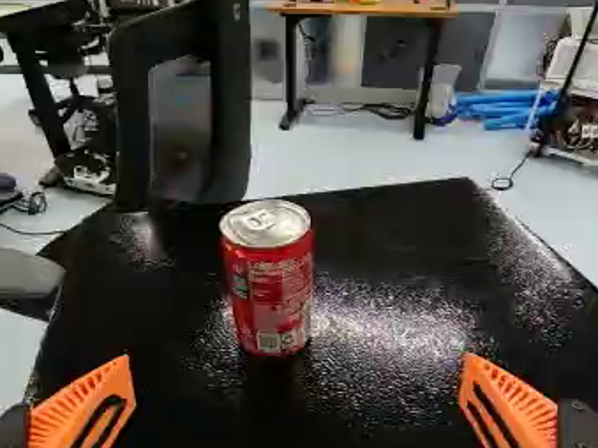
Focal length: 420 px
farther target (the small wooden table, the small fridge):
small wooden table
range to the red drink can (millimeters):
257
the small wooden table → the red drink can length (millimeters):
2478
